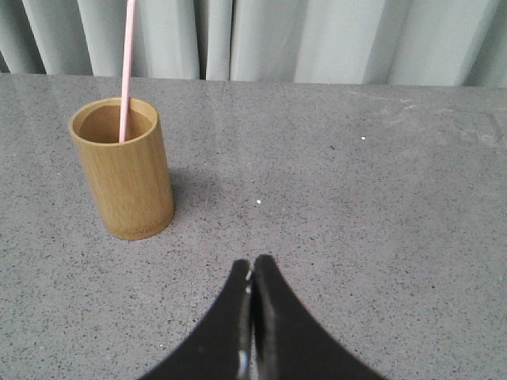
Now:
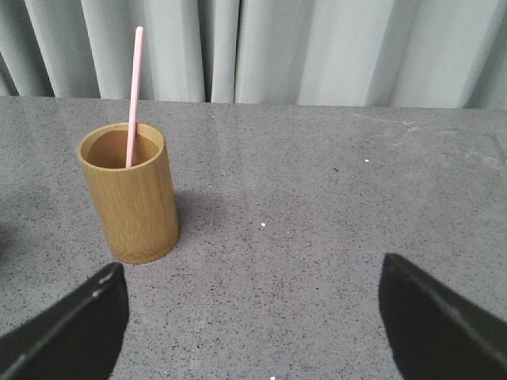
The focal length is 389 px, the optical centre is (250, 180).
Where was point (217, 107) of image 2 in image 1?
[212, 84]
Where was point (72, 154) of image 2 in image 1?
[65, 132]
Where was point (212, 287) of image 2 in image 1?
[208, 263]
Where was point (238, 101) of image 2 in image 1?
[233, 79]
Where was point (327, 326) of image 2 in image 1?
[322, 300]
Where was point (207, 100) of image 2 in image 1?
[202, 78]
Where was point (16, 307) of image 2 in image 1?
[11, 283]
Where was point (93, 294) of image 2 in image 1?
on the gripper
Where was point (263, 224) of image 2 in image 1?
[259, 201]
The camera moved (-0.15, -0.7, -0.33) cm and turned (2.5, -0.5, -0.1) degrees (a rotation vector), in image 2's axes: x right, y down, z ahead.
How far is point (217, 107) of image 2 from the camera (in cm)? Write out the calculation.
In image 1: (212, 84)
Lens distortion: small
With the camera's turn undone = (212, 84) rotated by (-2.5, 0.5, 0.1) degrees = (216, 102)
Disparity in y = 102 − 107 = -5 px, too small to triangulate
Estimated depth ≈ 68.7 cm
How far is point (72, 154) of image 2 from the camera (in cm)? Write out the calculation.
In image 1: (65, 132)
Lens distortion: small
With the camera's turn undone = (65, 132) rotated by (-2.5, 0.5, 0.1) degrees = (70, 149)
Disparity in y = 149 − 154 = -5 px, too small to triangulate
Estimated depth ≈ 56.8 cm
